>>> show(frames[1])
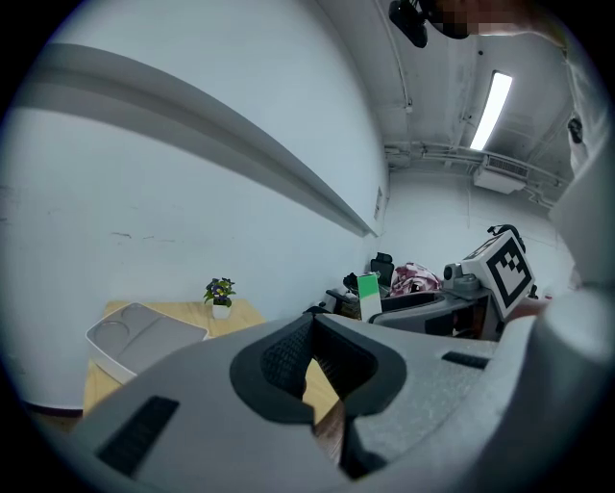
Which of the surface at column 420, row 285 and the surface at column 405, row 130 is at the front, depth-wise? the surface at column 420, row 285
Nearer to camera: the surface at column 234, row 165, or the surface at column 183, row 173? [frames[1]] the surface at column 183, row 173
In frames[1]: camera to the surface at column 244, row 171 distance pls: 60.0 cm
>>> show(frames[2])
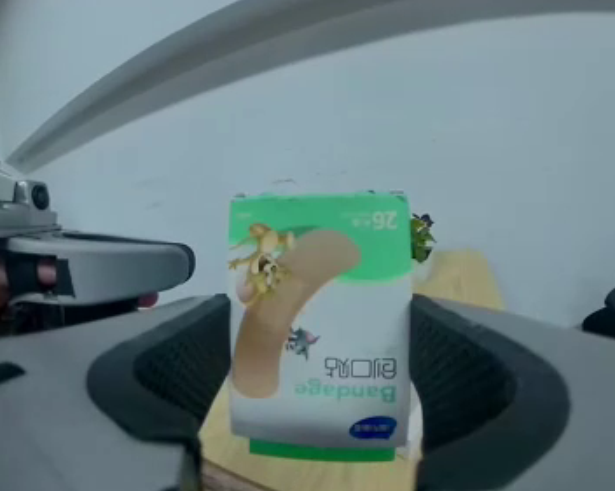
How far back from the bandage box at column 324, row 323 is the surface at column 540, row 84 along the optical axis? 34.7 cm
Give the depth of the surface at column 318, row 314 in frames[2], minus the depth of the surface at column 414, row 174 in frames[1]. -248.9 cm
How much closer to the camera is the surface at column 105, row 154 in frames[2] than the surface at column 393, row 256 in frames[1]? 175.4 cm
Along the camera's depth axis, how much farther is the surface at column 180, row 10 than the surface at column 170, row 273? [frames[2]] 33.2 cm
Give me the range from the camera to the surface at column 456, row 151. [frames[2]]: 59.0 cm
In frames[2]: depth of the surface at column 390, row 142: 63.4 cm
